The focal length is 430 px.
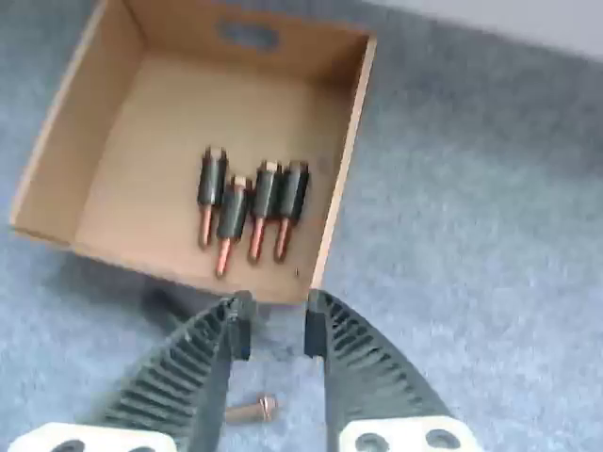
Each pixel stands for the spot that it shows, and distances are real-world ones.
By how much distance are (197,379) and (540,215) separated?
0.314 metres

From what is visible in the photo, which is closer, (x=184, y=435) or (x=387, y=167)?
(x=184, y=435)

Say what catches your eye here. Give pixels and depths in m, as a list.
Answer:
- bolt [251, 411]: 0.287 m

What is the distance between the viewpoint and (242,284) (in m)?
0.310

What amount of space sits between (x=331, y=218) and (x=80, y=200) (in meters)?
0.190

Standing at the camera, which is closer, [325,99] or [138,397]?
[138,397]

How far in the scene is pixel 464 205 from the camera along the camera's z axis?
328 millimetres

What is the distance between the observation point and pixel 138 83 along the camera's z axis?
348mm

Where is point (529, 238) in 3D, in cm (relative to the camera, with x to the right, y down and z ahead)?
(17.4, 1.5, 32.1)

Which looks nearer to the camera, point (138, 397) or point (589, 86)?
point (138, 397)

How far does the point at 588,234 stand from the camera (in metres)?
0.323

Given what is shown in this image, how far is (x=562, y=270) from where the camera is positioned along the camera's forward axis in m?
0.317

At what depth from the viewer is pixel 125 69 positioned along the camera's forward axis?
0.332 meters

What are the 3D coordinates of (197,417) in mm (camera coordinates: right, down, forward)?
(-19, 38, 81)

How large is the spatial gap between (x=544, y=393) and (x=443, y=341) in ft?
0.250

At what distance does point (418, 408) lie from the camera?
82 millimetres

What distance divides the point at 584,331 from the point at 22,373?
0.400 metres

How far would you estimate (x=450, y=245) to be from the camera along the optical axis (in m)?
0.320
